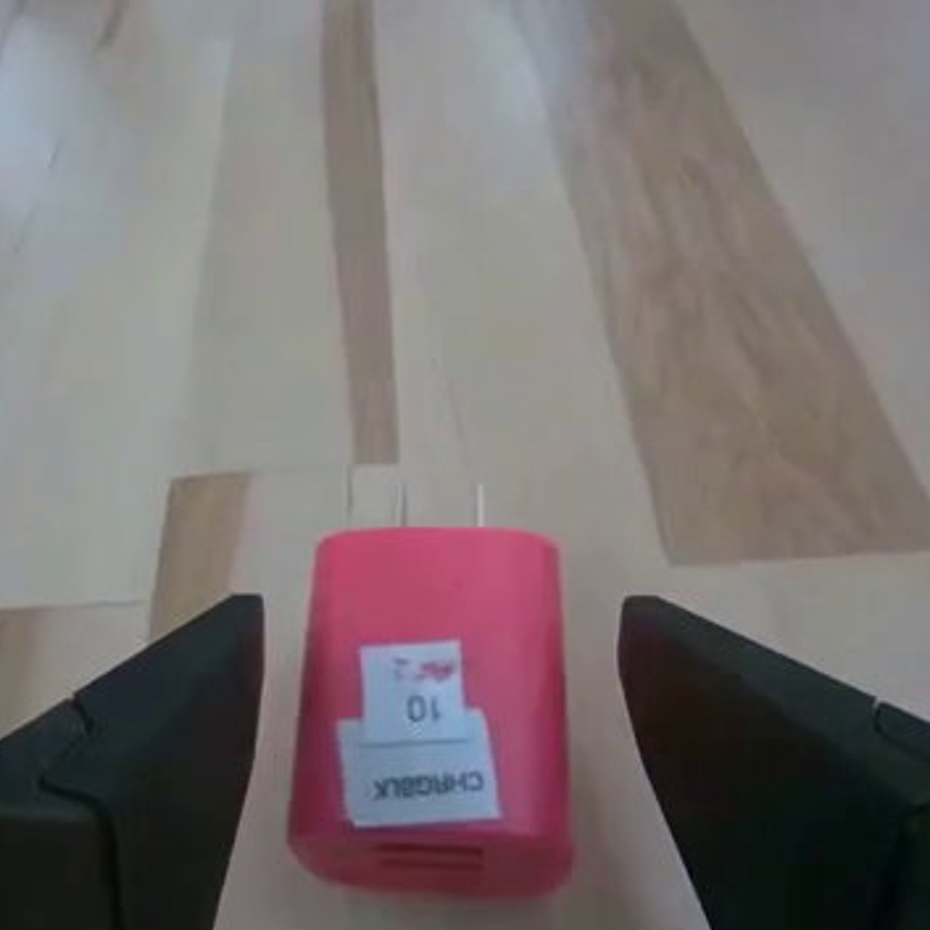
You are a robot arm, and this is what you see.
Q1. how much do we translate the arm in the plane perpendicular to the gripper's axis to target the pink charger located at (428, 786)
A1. 0.1in left / 0.3in down

